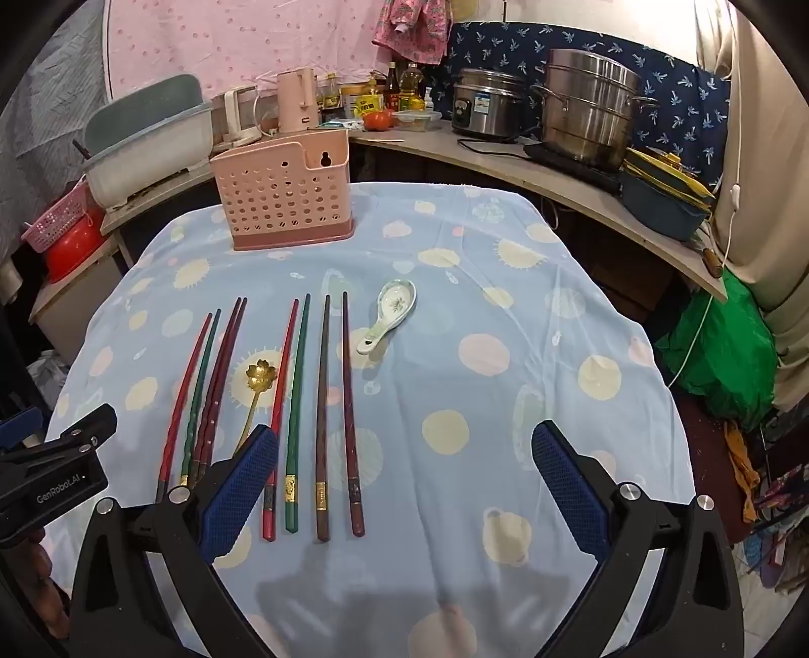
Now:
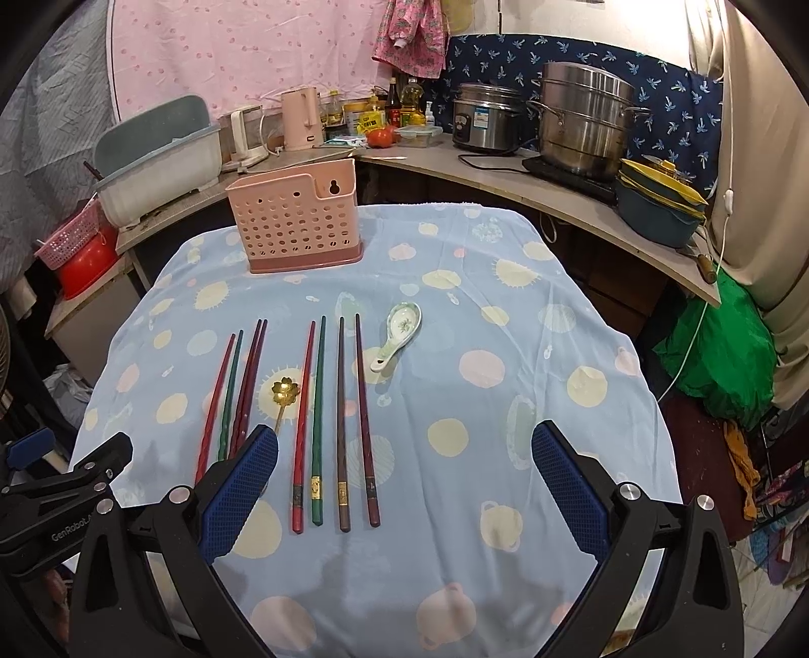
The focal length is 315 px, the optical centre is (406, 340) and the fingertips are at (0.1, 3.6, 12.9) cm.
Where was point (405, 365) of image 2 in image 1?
[398, 349]
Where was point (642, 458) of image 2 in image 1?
[660, 459]
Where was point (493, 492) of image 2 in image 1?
[497, 497]
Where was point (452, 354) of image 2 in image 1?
[450, 338]
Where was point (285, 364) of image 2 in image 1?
[263, 346]
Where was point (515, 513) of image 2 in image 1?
[523, 522]
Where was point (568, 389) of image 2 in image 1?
[579, 380]
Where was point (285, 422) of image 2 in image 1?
[260, 411]
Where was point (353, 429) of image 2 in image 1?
[336, 420]
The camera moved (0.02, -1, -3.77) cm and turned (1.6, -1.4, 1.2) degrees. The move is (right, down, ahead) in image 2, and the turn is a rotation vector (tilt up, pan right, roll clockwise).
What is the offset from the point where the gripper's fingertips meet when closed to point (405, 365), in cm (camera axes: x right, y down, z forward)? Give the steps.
Match in image 1: (398, 349)
Lens distortion: small
With the camera's turn undone = (398, 349) rotated by (-1.6, 1.4, -1.2) degrees = (406, 358)
Shift in y = 358 − 365 = -7 px, too small to triangulate
Estimated depth ≈ 31.6 cm
Right of the camera = (x − centre x) × depth ÷ focal length = (405 − 406) × 31.6 ÷ 315 = -0.1 cm
Down from the camera = (y − centre y) × depth ÷ focal length = (365 − 340) × 31.6 ÷ 315 = 2.5 cm
From the fingertips = (right, down, depth) − fingertips = (-0.1, 2.5, 31.6) − (0.1, 3.6, 12.9) = (-0.2, -1.1, 18.7) cm
Between the fingers? no
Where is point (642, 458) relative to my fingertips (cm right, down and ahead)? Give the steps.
Match in image 1: (660, 459)
Lens distortion: too large to triangulate
Estimated depth ≈ 21.5 cm
Right of the camera ≈ 22.0 cm
Down from the camera ≈ 11.0 cm
From the fingertips = (right, down, depth) − fingertips = (22.0, 11.0, 21.5) − (0.1, 3.6, 12.9) = (21.9, 7.4, 8.6) cm
Between the fingers? no
